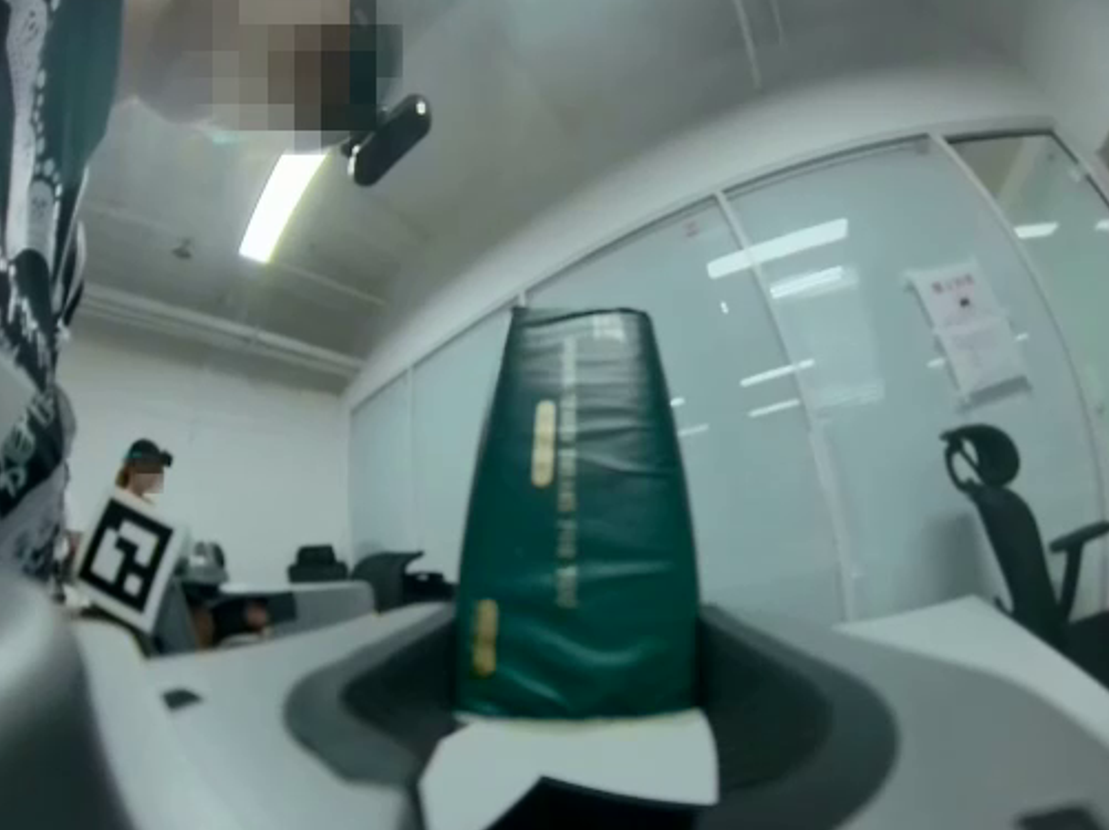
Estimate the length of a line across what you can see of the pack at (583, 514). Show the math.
True size ≈ 6.5 cm
Edges: (468, 514), (689, 514)
Size in the image = 689 - 468 = 221 px
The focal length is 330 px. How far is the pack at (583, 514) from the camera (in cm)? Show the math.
Depth = focal length * true size / size in the image = 330 * 6.5 / 221 = 9.7 cm
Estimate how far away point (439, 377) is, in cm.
205.7
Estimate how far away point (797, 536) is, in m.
0.924
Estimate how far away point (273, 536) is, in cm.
214.8
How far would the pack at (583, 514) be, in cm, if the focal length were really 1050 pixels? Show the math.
Depth = focal length * true size / size in the image = 1050 * 6.5 / 221 = 30.9 cm
